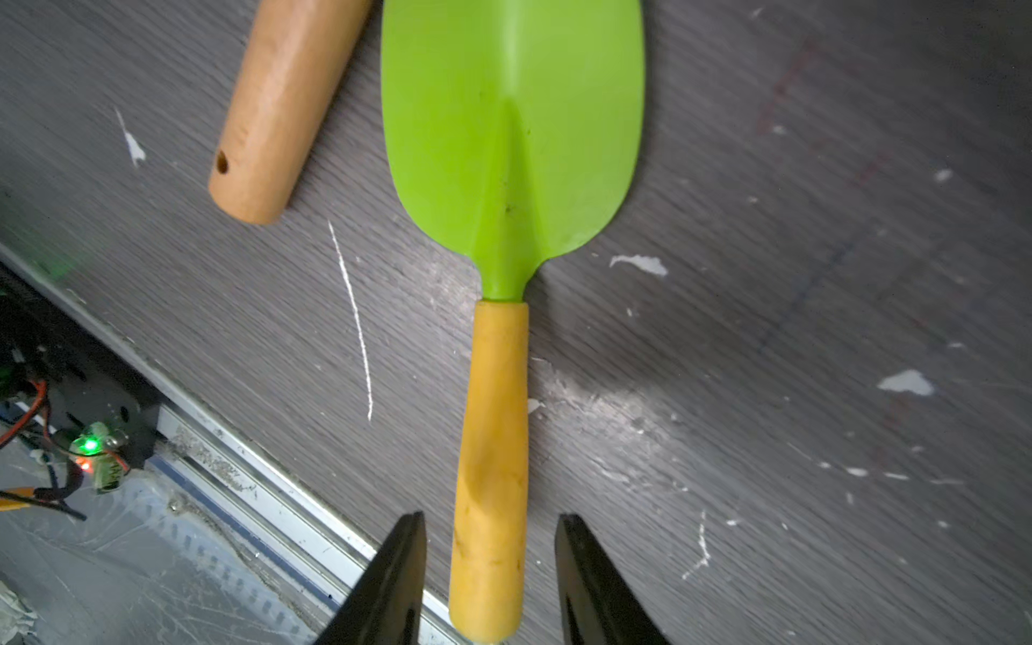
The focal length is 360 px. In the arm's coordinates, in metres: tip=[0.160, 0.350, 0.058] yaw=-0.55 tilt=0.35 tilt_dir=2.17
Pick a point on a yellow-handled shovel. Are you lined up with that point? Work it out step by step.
Yellow-handled shovel: at (491, 446)
Spot straight below the gripper: (514, 492)
Offset right in the image ≈ -0.007 m
Offset up in the image ≈ 0.012 m
Image right, in the arm's axes = (cos(yaw), sin(yaw)) = (cos(-0.55), sin(-0.55)) = (0.853, -0.523)
Image up, in the arm's axes = (-sin(yaw), cos(yaw)) = (0.523, 0.853)
Move = offset right · image right + offset up · image up = -0.007 · (0.853, -0.523) + 0.012 · (0.523, 0.853) = (0.000, 0.014) m
Goal = tip + move = (0.160, 0.350) + (0.000, 0.014) = (0.160, 0.364) m
Length of the move = √(0.000² + 0.014²) = 0.014 m
Lined up (within 0.02 m)? 0.014 < 0.02, so yes
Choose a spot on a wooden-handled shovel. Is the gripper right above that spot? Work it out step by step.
Wooden-handled shovel: at (280, 112)
Spot straight below the gripper: (514, 492)
Offset right in the image ≈ -0.074 m
Offset up in the image ≈ 0.099 m
Image right, in the arm's axes = (cos(yaw), sin(yaw)) = (cos(-0.55), sin(-0.55)) = (0.853, -0.523)
Image up, in the arm's axes = (-sin(yaw), cos(yaw)) = (0.523, 0.853)
Move = offset right · image right + offset up · image up = -0.074 · (0.853, -0.523) + 0.099 · (0.523, 0.853) = (-0.011, 0.123) m
Goal = tip + move = (0.160, 0.350) + (-0.011, 0.123) = (0.149, 0.473) m
Length of the move = √((-0.011)² + 0.123²) = 0.123 m
Lined up (within 0.02 m)? 0.123 ≥ 0.02, so no
